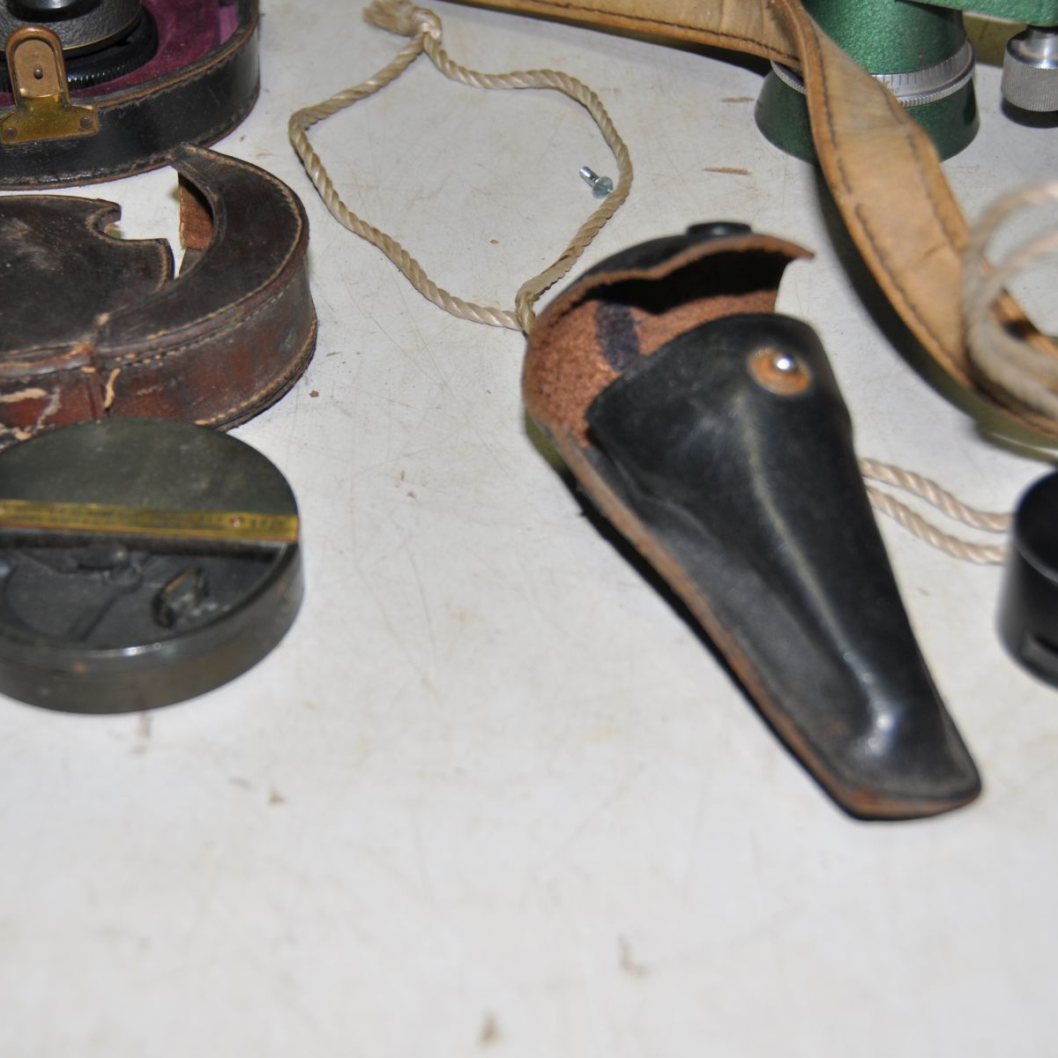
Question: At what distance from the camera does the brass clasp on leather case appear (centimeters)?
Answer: 61.7 centimetres

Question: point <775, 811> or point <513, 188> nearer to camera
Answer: point <775, 811>

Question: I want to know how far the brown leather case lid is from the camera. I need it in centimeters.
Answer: 55.8 centimetres

